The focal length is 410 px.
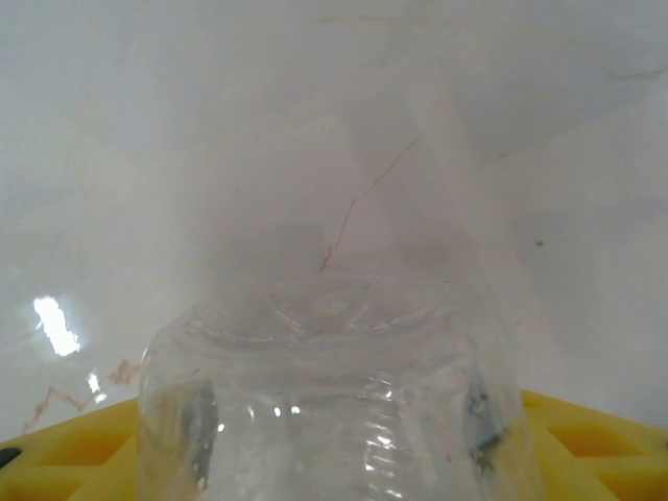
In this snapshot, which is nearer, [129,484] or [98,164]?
[129,484]

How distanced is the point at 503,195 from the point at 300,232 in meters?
0.070

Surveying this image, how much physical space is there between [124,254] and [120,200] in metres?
0.016

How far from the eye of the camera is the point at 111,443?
0.072 m

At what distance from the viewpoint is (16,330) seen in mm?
119

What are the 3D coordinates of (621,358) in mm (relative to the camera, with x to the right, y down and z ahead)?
(101, 38, 143)

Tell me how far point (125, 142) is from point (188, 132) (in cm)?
1.9

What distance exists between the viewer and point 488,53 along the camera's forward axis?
0.140 meters

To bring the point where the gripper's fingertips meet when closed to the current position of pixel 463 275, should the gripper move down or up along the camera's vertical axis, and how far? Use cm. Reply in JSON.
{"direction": "up", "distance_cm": 2.6}

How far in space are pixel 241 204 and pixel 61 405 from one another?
0.262ft

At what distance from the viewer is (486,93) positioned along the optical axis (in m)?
0.139

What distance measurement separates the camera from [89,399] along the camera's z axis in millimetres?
121

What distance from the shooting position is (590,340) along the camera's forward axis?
14.2 centimetres

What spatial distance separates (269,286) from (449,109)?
0.274 feet

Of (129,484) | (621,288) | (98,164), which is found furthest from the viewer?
(621,288)

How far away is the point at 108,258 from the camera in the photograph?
122 millimetres

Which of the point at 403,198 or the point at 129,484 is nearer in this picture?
the point at 129,484

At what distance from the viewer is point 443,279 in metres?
0.135

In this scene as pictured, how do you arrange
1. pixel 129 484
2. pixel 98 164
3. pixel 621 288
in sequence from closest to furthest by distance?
pixel 129 484, pixel 98 164, pixel 621 288

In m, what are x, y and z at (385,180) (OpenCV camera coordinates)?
(0.017, -0.023, 0.134)

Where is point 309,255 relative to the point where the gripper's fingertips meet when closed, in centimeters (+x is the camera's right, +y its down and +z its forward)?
(-1.0, -3.3, 3.7)

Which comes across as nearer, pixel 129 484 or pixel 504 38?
pixel 129 484

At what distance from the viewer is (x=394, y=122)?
5.30 inches

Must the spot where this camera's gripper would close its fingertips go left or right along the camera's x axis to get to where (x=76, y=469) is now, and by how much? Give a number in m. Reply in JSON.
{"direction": "left", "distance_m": 0.040}

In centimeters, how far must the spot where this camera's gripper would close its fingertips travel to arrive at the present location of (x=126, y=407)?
4.4

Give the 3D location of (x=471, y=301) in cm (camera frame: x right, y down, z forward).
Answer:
(4.5, 1.7, 13.6)
